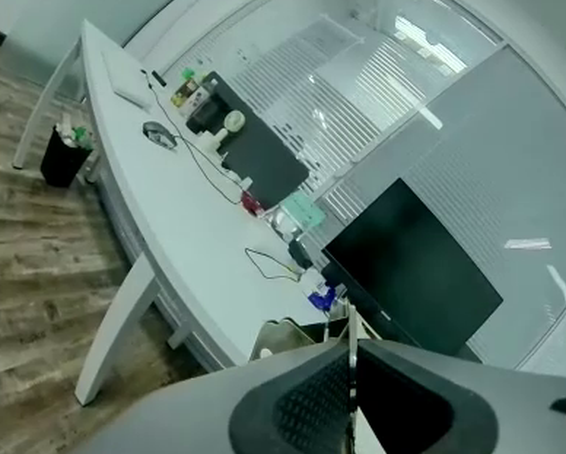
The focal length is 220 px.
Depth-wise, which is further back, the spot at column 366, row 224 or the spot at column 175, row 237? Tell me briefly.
It would be the spot at column 366, row 224.
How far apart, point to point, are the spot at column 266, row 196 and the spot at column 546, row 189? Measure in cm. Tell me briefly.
roughly 128.6 centimeters
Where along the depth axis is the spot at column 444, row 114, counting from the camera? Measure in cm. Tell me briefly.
That's 71.7 centimeters.
